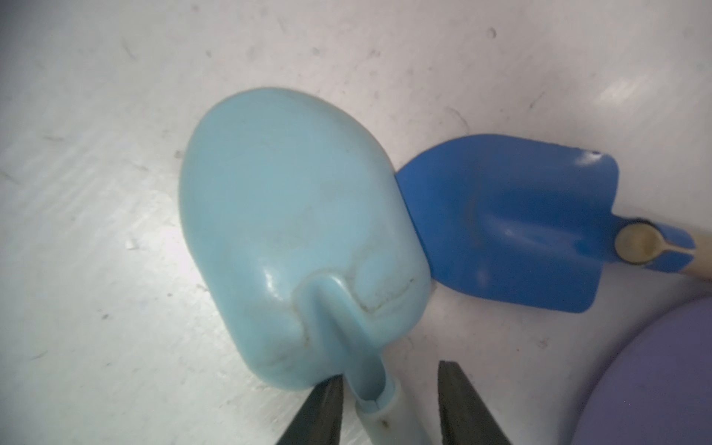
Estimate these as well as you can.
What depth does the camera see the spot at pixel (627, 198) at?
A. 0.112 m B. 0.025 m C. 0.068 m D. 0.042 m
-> A
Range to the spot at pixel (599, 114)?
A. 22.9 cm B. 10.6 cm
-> B
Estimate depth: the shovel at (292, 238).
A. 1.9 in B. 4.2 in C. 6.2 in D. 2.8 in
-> D
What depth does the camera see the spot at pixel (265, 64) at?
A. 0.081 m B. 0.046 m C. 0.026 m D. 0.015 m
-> A
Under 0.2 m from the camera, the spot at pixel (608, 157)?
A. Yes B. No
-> A
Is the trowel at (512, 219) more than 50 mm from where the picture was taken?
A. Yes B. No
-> A
